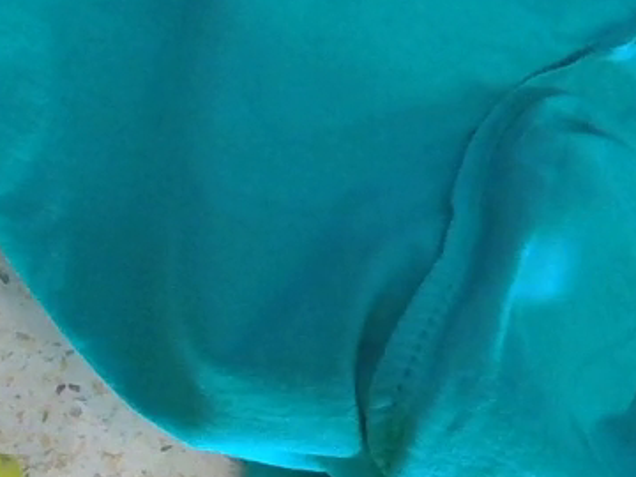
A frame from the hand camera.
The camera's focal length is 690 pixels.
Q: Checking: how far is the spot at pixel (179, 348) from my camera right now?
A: Around 145 millimeters.
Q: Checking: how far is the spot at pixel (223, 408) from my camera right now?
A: Around 140 millimeters.
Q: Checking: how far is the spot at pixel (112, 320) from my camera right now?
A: Around 155 millimeters.
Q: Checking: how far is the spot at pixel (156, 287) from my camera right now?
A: Around 153 millimeters.
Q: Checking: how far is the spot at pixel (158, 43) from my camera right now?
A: Around 176 millimeters.
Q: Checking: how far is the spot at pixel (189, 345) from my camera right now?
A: Around 144 millimeters.
